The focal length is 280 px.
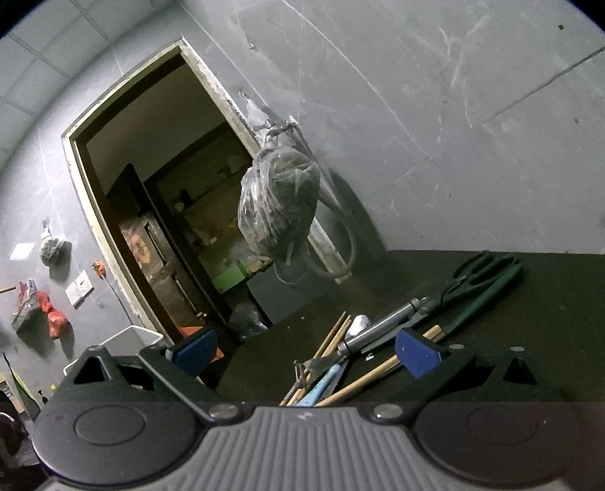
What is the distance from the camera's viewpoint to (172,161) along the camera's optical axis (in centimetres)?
210.4

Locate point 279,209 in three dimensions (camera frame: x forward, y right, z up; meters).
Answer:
(0.661, -0.066, 0.131)

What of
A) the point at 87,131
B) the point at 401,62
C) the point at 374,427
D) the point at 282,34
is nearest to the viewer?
the point at 374,427

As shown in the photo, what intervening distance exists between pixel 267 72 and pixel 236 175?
1619 mm

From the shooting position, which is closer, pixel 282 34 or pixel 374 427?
pixel 374 427

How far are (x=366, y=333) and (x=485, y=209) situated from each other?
0.671 feet

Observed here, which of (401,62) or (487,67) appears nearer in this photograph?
(487,67)

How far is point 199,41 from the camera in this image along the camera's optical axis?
35.70 inches

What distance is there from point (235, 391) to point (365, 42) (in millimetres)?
550

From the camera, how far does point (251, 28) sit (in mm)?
504

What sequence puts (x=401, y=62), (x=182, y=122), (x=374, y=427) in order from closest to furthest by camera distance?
(x=374, y=427)
(x=401, y=62)
(x=182, y=122)

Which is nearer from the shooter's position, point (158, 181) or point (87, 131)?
point (87, 131)

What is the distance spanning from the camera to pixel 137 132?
165.5 cm

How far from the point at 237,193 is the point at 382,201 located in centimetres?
184.8

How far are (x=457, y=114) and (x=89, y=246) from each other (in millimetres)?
1304

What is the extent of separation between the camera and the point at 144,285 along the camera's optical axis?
1.066 metres

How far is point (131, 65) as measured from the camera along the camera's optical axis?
903 millimetres

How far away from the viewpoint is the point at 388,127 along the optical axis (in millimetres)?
364

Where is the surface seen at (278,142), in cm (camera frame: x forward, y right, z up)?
(78.6, -8.7, 36.7)

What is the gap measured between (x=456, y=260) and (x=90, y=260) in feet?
4.188

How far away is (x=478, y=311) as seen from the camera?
216 millimetres

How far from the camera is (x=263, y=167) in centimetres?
66.7

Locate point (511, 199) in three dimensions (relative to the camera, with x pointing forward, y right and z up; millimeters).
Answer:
(228, 210, 67)
